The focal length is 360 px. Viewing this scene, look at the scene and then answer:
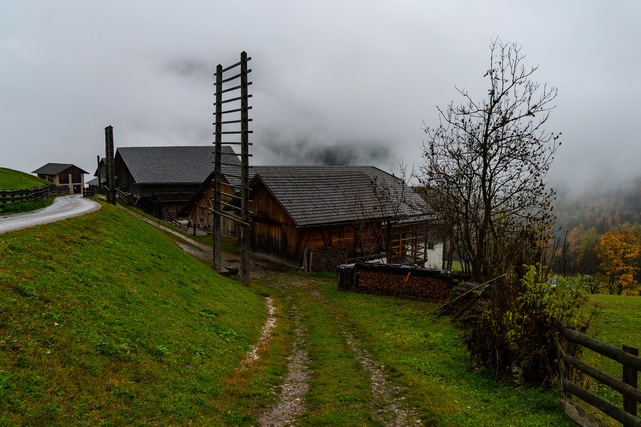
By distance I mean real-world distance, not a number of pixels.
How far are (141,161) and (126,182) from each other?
19.2 ft

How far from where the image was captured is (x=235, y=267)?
23.2 m

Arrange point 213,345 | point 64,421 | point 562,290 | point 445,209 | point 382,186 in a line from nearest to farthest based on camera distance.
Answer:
point 64,421 → point 562,290 → point 213,345 → point 445,209 → point 382,186

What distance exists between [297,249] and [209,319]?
14.0 metres

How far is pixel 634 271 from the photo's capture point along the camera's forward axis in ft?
204

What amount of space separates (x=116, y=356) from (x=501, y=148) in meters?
12.2

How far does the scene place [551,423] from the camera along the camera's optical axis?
5395 mm

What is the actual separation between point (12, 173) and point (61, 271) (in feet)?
181

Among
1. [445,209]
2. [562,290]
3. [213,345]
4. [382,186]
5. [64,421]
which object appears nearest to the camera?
[64,421]

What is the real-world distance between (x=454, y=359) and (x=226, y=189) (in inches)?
1098

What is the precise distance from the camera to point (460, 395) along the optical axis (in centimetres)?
671

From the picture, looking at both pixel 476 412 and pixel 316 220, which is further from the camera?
pixel 316 220

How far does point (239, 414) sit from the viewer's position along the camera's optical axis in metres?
6.23

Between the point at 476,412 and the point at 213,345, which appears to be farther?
the point at 213,345

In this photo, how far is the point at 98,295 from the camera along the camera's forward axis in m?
7.77

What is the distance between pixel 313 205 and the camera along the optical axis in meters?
25.3

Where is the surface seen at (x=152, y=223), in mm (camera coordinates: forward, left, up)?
(32281, 15282, -951)

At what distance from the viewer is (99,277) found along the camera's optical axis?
862 cm

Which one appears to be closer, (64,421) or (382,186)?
(64,421)

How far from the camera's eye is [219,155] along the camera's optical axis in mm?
19203

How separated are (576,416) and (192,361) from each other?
22.5ft

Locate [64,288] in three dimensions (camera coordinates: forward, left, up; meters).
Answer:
(7.29, 5.24, -1.54)

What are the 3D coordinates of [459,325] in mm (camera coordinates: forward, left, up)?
(11492, -4495, -3633)
